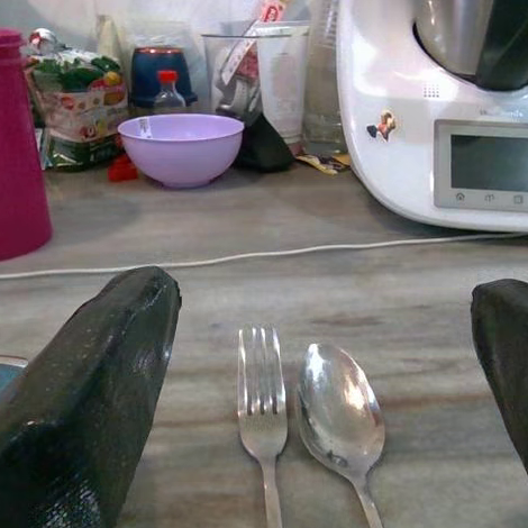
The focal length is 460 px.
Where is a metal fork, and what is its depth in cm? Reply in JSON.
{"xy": [263, 410], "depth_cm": 21.4}
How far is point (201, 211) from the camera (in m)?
0.45
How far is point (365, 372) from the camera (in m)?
0.25
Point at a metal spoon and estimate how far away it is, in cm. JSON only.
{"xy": [342, 419], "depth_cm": 20.5}
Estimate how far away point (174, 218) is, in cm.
43.5
